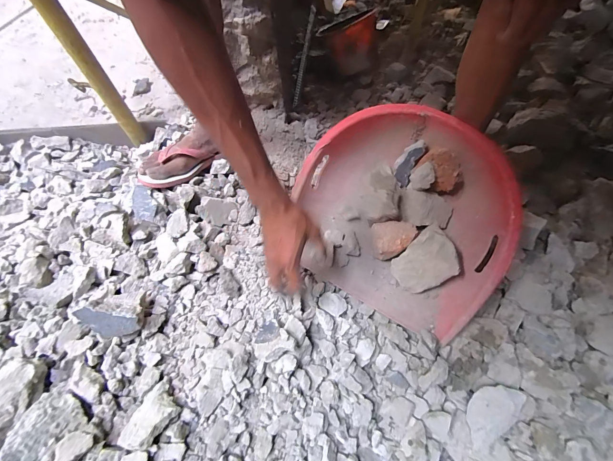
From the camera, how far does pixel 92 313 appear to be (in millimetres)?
470

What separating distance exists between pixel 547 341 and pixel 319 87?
39.53 inches

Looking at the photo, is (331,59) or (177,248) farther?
(331,59)

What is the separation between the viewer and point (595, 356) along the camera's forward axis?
0.621m

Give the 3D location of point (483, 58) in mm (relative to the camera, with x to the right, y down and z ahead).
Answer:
(315, -305, 517)

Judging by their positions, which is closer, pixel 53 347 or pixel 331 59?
pixel 53 347

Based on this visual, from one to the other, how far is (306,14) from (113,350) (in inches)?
58.70

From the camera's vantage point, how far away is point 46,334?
521mm

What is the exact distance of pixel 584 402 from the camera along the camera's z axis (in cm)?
56.7

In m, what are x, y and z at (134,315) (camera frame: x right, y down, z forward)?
(-0.285, 0.140, 0.492)

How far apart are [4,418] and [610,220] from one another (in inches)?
51.56

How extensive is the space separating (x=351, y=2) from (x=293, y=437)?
1.716 m

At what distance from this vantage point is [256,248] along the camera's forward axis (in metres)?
0.598

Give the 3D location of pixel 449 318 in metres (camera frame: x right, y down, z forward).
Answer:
(0.278, 0.170, 0.581)

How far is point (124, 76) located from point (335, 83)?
0.711 metres

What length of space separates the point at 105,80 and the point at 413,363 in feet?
2.811

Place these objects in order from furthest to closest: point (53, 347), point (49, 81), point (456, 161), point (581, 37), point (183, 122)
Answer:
point (581, 37) → point (49, 81) → point (183, 122) → point (456, 161) → point (53, 347)

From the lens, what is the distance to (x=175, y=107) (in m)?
0.790

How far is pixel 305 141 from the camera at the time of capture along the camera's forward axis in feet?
2.683

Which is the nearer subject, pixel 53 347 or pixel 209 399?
pixel 209 399

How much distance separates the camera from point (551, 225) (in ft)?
2.467

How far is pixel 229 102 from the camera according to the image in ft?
1.059

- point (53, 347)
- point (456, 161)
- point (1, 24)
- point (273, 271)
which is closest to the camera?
point (273, 271)
